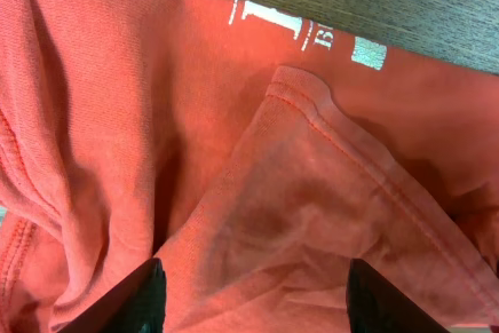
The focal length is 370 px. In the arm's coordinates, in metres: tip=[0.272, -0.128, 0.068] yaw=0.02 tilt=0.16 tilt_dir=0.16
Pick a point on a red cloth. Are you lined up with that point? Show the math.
Red cloth: at (204, 133)
Going straight down, the gripper lands at: (235, 175)
Gap right in the image ≈ -0.011 m
Gap up in the image ≈ 0.012 m
Image right, in the arm's axes = (cos(yaw), sin(yaw)) = (cos(0.02), sin(0.02)) = (1.000, 0.020)
Image up, in the arm's axes = (-sin(yaw), cos(yaw)) = (-0.020, 1.000)
Move = gap right * image right + gap up * image up = -0.011 * (1.000, 0.020) + 0.012 * (-0.020, 1.000) = (-0.011, 0.012) m
Target = tip + move = (0.272, -0.128) + (-0.011, 0.012) = (0.261, -0.116) m
Length of the move = sqrt((-0.011)^2 + 0.012^2) = 0.016 m
Lined up (within 0.02 m)? 0.016 < 0.02, so yes
